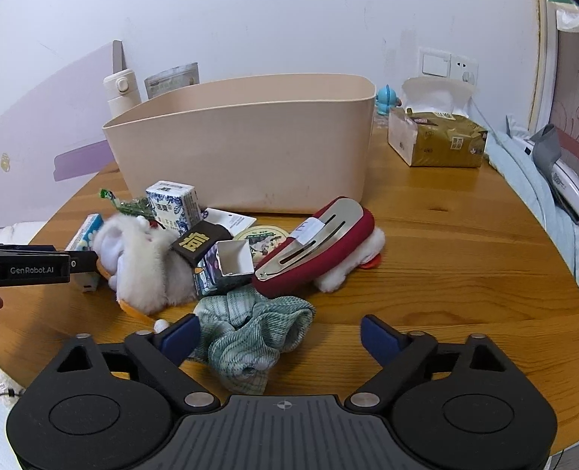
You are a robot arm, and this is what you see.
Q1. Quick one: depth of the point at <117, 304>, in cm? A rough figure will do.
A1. 21cm

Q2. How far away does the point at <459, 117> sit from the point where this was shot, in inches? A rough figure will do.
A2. 14in

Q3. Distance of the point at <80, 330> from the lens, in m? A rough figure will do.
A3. 0.19m

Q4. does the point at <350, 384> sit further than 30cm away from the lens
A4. no

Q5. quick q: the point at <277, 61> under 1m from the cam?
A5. yes

